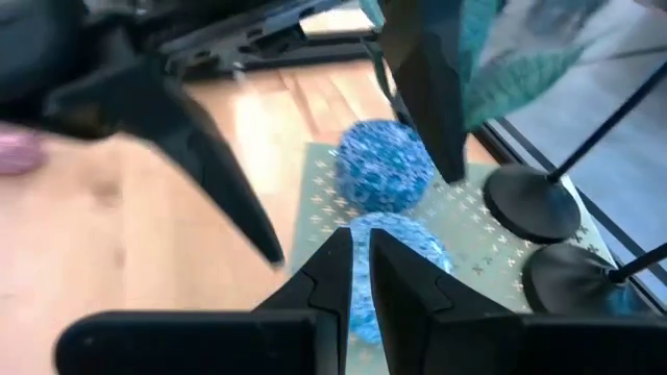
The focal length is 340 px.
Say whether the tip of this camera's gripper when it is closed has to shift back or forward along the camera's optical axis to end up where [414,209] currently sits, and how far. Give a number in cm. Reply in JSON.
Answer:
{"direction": "forward", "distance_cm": 12.2}

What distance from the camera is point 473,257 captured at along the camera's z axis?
0.21 meters

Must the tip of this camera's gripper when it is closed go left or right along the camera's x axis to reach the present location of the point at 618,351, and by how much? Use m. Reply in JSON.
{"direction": "right", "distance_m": 0.019}

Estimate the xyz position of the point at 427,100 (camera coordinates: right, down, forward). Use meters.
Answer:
(0.036, -0.032, 0.126)

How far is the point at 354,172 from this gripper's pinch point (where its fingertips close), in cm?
9.3

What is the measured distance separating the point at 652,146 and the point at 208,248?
257.9 centimetres

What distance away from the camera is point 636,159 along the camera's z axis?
1.86m

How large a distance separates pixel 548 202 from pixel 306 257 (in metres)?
0.17

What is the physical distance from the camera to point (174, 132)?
4.01 inches

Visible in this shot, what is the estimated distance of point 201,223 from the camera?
0.36m

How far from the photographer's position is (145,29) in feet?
0.33

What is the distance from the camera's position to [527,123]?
193.5cm

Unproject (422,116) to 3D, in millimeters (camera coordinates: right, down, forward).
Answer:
(35, -27, 132)

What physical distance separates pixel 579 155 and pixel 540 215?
0.04 metres

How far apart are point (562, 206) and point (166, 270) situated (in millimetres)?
336

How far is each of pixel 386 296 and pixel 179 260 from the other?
29.5 centimetres

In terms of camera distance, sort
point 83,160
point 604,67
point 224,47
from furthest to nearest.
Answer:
point 604,67
point 83,160
point 224,47

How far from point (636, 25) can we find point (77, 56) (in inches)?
152.88

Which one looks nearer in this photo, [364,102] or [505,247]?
[505,247]

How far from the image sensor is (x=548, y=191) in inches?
9.34

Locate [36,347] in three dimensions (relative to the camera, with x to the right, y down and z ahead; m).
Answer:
(-0.235, 0.130, 0.269)

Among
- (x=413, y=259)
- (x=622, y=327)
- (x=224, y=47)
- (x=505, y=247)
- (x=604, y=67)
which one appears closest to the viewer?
(x=622, y=327)

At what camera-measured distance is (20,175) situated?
36.8 centimetres

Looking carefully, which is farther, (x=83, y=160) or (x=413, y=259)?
(x=83, y=160)

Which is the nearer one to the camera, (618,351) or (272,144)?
(618,351)

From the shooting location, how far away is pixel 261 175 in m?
0.41

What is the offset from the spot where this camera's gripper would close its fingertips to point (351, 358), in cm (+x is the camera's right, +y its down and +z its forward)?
(-0.1, 6.6, 5.5)
